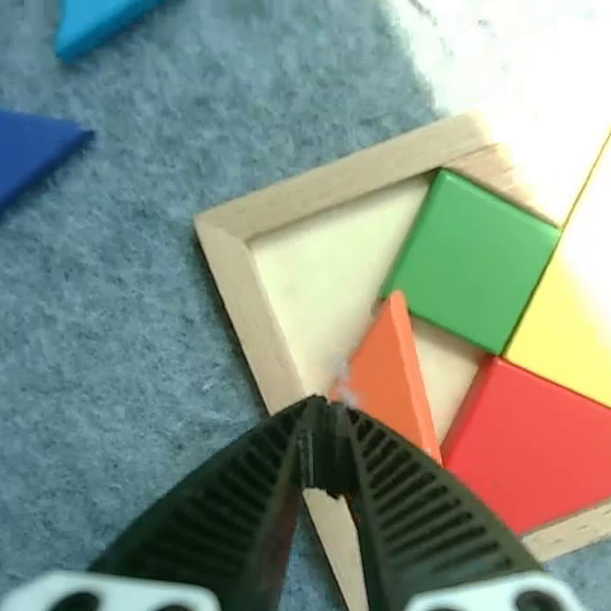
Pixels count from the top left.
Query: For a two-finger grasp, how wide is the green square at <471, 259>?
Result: Roughly 1.4 in
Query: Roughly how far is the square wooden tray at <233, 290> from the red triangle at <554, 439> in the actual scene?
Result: Roughly 3.7 in
